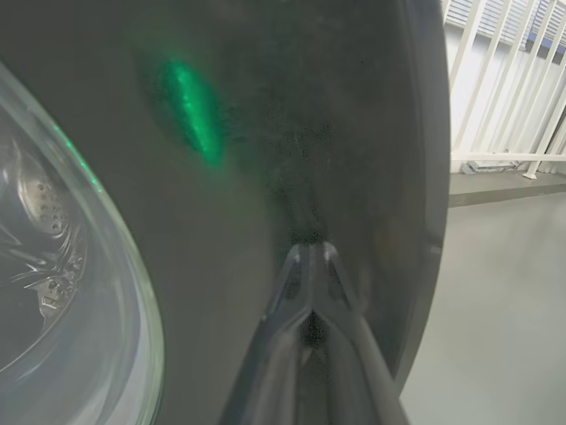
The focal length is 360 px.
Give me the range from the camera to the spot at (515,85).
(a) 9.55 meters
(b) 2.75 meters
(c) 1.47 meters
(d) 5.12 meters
(c)
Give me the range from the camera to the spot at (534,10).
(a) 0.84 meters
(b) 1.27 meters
(b)
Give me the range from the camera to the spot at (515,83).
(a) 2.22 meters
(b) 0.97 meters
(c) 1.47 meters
(c)
